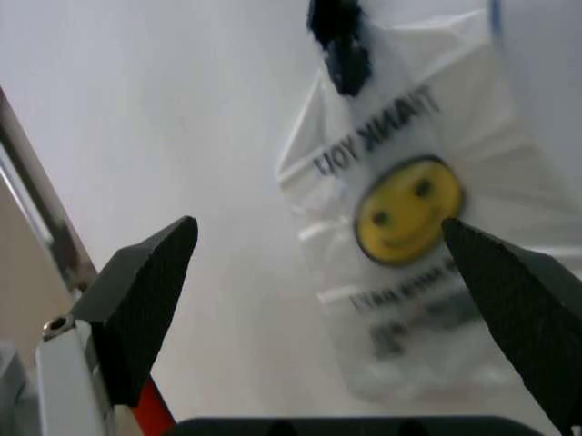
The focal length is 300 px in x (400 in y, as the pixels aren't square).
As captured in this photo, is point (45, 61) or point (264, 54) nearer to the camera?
point (264, 54)

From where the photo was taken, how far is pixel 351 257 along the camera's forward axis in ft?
1.248

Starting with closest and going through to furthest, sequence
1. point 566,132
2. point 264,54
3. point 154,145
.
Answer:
point 566,132 < point 264,54 < point 154,145

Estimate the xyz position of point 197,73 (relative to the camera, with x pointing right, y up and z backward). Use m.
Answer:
(-0.144, 0.179, -0.479)

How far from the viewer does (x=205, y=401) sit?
81.6 cm

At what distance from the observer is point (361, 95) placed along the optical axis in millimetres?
329

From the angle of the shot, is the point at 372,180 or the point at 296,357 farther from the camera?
the point at 296,357

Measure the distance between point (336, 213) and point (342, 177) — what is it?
3.6 cm

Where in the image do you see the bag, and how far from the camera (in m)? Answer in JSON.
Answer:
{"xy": [409, 236], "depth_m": 0.340}

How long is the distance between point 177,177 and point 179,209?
54 mm

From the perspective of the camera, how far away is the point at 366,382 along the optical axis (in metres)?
0.423

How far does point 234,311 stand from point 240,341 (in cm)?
6.1

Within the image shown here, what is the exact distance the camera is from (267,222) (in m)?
0.514

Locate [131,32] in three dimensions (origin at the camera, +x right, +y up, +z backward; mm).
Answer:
(-271, 246, -512)

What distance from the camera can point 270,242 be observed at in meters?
0.526

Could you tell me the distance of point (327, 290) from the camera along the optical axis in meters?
0.417

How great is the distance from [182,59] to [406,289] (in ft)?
1.408

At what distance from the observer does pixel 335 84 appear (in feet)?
1.109
